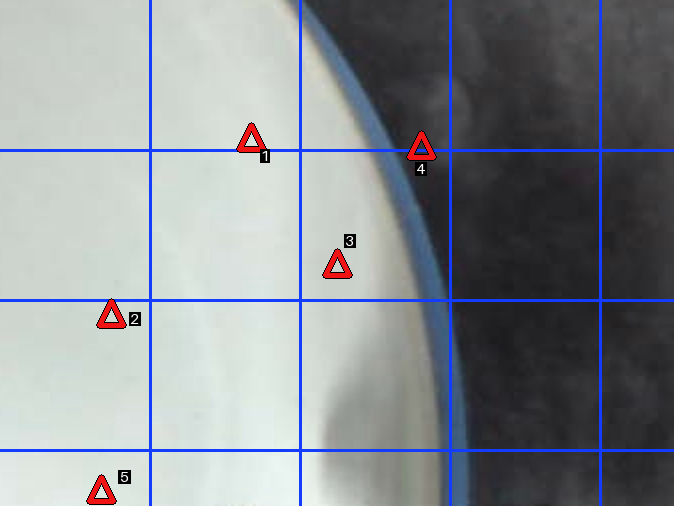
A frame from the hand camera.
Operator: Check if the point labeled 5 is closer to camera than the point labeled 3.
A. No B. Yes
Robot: A. No
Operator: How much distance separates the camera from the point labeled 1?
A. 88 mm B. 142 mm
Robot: B. 142 mm
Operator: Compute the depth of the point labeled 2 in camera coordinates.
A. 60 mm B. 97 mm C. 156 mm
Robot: C. 156 mm
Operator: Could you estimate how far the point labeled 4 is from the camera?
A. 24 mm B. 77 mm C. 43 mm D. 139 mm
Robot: D. 139 mm
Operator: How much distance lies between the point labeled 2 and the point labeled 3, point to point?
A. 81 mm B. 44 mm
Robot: B. 44 mm
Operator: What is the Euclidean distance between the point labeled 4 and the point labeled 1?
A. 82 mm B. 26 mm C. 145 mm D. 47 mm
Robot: B. 26 mm
